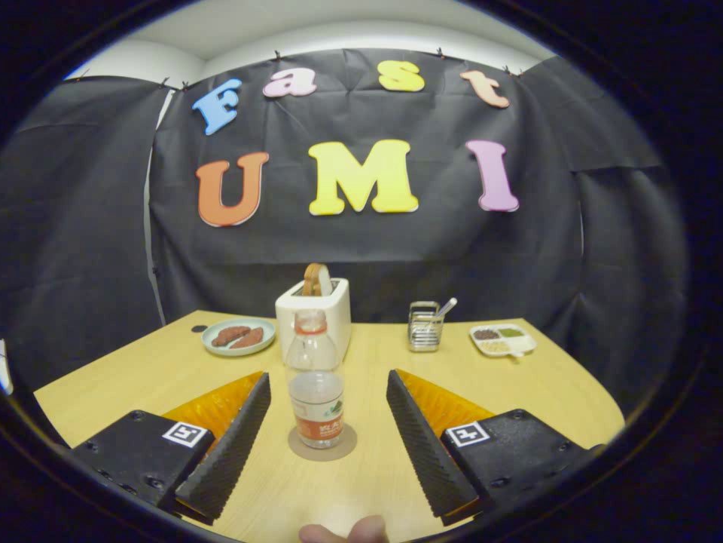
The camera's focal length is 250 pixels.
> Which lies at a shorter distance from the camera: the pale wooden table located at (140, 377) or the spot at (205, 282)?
The pale wooden table located at (140, 377)
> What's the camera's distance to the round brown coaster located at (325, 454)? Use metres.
Roughly 0.234 m
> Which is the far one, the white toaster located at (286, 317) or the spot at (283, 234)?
The spot at (283, 234)
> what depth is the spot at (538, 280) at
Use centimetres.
Roughly 71.8 cm
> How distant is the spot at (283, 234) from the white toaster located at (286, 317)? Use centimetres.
Roughly 43.6 cm
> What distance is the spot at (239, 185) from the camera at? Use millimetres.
Roughly 786 mm
